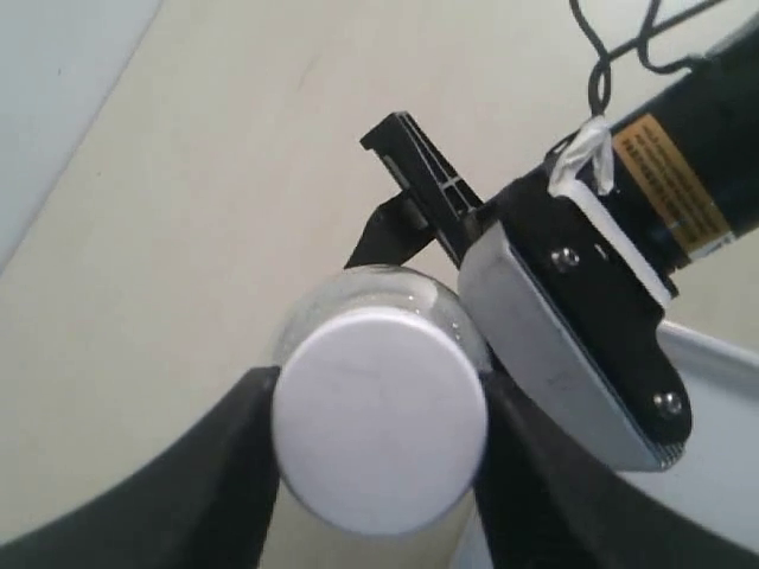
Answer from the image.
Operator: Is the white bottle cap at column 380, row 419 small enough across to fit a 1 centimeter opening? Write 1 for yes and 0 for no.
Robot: 0
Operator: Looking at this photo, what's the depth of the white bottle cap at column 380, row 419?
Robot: About 9.6 centimeters.
